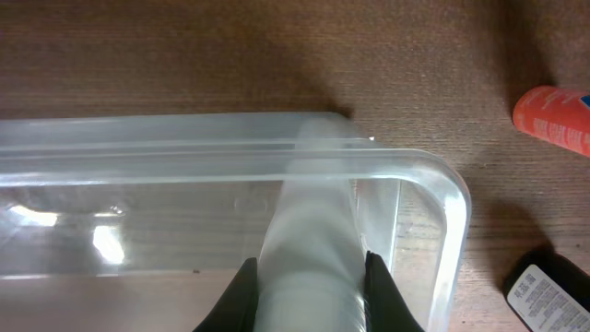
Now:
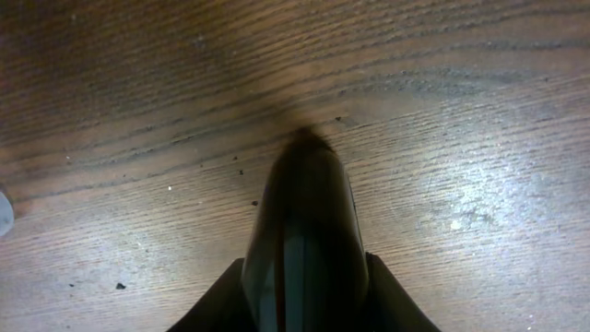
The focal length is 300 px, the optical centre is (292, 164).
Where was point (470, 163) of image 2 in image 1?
out of view
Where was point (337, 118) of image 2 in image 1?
[579, 244]
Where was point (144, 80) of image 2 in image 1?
[497, 202]
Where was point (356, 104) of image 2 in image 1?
out of view
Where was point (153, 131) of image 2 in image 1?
[479, 227]
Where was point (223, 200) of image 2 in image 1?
[487, 272]
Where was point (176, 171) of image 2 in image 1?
[474, 251]
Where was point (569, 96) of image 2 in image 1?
out of view
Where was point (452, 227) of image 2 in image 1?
out of view
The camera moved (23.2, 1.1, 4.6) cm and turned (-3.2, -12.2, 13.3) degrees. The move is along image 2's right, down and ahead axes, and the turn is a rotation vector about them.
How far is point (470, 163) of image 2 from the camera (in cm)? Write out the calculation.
Match in image 1: out of view, so can't triangulate
Depth ~ 12.1 cm
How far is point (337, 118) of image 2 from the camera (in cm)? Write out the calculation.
Match in image 1: (579, 244)
Lens distortion: small
Corrected for the turn = (579, 244) rotated by (3.2, 12.2, -13.3) degrees = (745, 151)
Disparity in x = 745 - 337 = 408 px
Pixels from centre = 745 - 292 = 453 px
Depth = (focal length * move right - pixels from centre * move ahead) / disparity = (300 * 23.2 - 453 * 4.6) / 408 = (6960 - 2083.8) / 408 = 4876.2 / 408 = 12.0 cm
